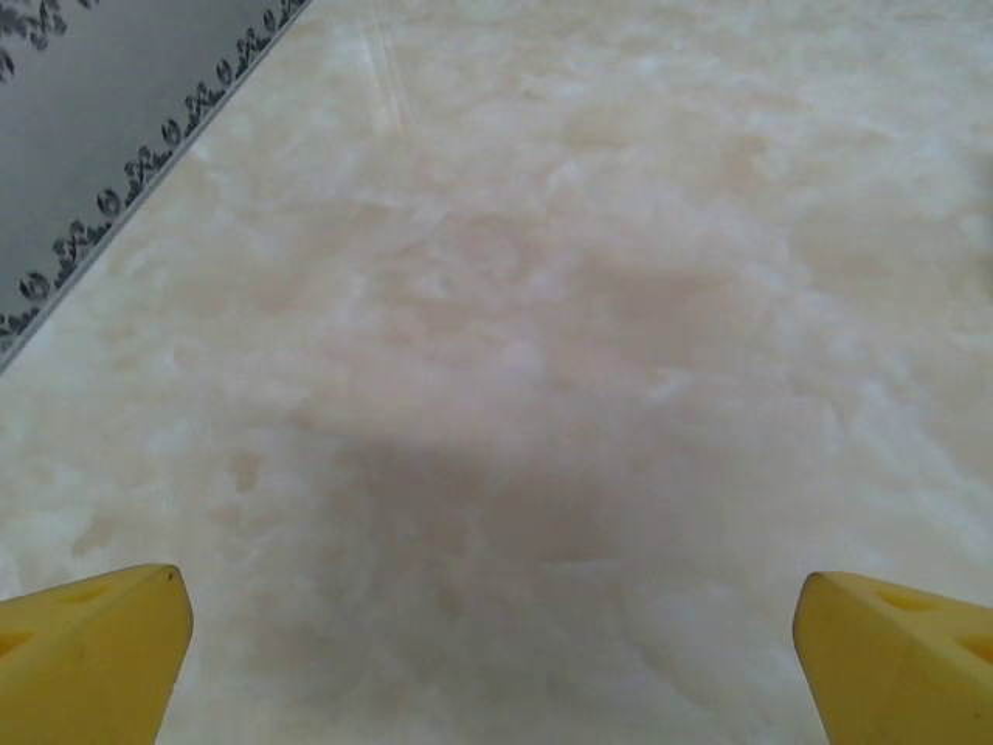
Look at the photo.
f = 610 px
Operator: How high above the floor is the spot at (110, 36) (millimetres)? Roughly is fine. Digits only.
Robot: 19
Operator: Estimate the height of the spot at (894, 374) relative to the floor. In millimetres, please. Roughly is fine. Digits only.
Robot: 0
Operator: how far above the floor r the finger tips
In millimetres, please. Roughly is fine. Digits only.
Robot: 75
